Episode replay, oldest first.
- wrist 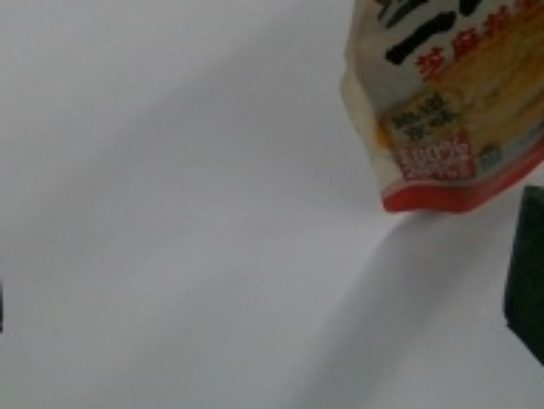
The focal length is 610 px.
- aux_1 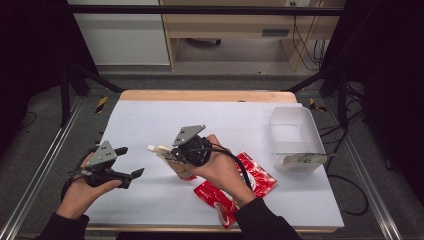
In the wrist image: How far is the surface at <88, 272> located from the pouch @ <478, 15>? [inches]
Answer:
Measured in 3D, the distance from the surface at <88, 272> to the pouch @ <478, 15> is 7 inches.
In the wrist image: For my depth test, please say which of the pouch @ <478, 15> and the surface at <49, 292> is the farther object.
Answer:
Of the pouch @ <478, 15> and the surface at <49, 292>, the one with the larger depth is the surface at <49, 292>.
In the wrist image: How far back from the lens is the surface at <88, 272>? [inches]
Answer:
The image puts the surface at <88, 272> at a depth of 9 inches.
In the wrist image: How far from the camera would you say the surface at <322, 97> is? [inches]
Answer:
The surface at <322, 97> has a depth from the camera of 12 inches.
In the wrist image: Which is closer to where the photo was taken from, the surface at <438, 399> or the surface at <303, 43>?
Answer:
Between the surface at <438, 399> and the surface at <303, 43>, the one closer to the camera is the surface at <438, 399>.
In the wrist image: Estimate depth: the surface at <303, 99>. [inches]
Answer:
Seen from the camera, the surface at <303, 99> lies at a depth of 12 inches.
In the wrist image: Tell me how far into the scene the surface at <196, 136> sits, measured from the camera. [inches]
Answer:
Looking through the camera, the surface at <196, 136> is about 11 inches away.
